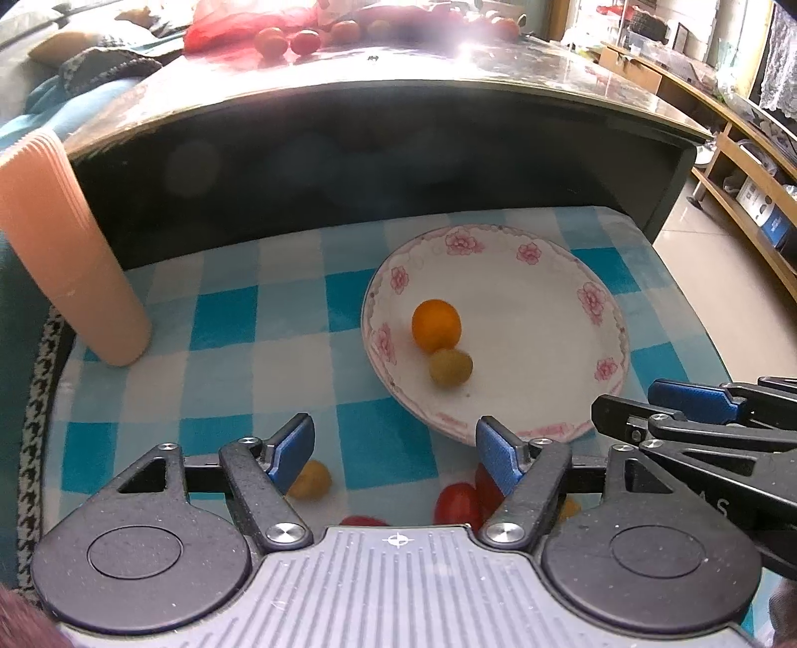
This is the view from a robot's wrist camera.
1. Tapping the white plate at pixel x=548, y=319 on its left edge sends it which way, toward the centre or away from the centre of the image?
A. toward the centre
B. away from the centre
B.
2. From the camera's view, which side of the yellow fruit at pixel x=312, y=479 should you push, right or left, to slide it away from the orange at pixel x=436, y=324?
A. right
B. left
A.
3. If this picture were projected onto a screen, which side would the white plate at pixel x=548, y=319 be on for the audience in front: left or right?
A. right
B. left
A.
4. If this photo were flipped horizontally, left to right, would the yellow fruit at pixel x=312, y=479 be on the left or right side of the smaller greenish-yellow fruit at pixel x=451, y=368?
A. right
B. left
A.
